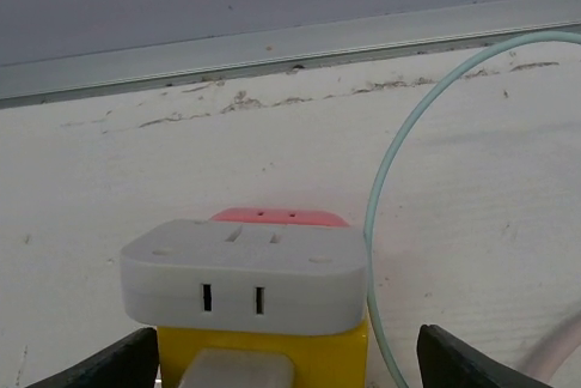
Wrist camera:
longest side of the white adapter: 6 cm.
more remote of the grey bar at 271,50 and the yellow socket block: The grey bar.
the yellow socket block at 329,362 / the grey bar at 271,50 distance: 19 cm.
